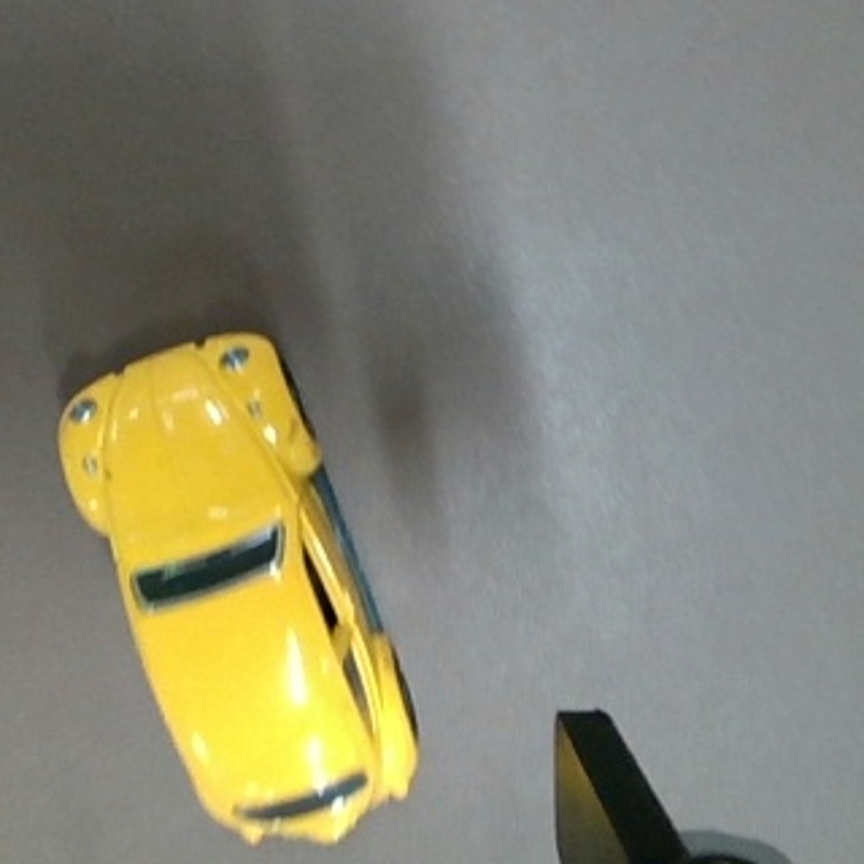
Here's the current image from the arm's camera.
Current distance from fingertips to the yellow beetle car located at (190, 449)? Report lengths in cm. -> About 4.8cm
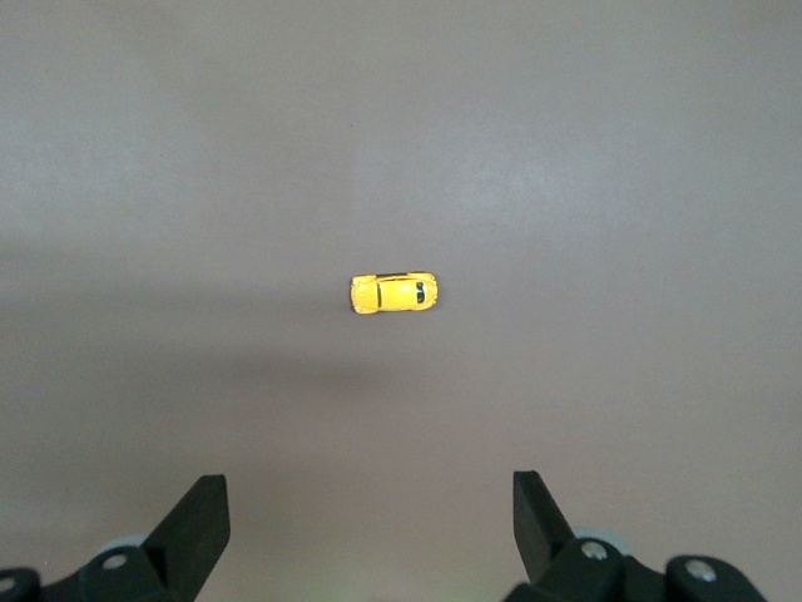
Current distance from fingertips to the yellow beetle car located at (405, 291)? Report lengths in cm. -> About 41.8cm
